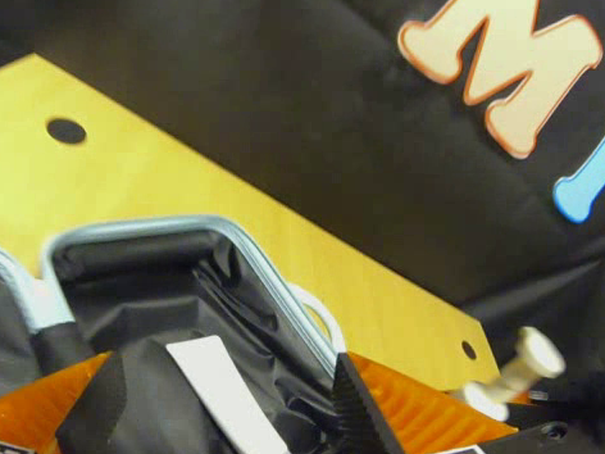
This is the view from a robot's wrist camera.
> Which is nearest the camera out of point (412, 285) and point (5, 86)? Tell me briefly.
point (5, 86)
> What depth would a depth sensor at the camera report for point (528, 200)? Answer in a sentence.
I'd say 671 millimetres.
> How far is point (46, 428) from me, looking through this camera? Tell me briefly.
About 77 millimetres from the camera.
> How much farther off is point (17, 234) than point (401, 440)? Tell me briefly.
Approximately 219 millimetres.
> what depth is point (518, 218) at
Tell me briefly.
698 millimetres.
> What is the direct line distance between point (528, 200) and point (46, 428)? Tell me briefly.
roughly 770 millimetres
